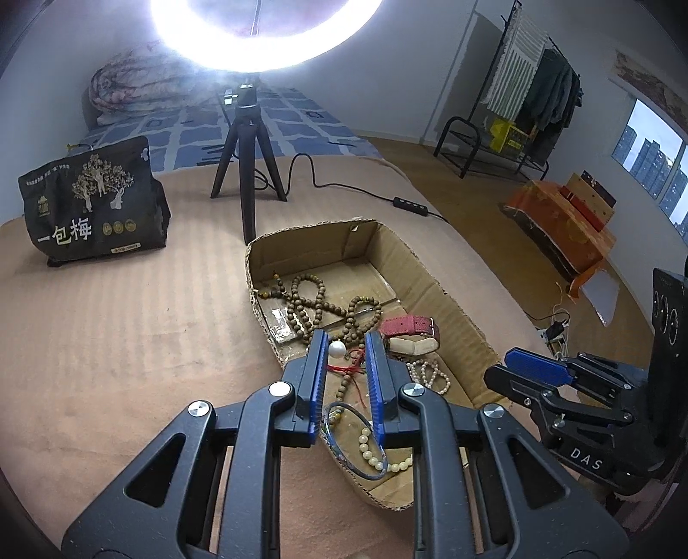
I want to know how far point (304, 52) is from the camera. 0.213 m
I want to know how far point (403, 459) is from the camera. 0.189 m
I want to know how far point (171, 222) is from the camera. 0.325 m
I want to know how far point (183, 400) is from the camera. 0.185 m
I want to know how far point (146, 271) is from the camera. 0.261 m
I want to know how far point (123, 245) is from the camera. 0.253 m
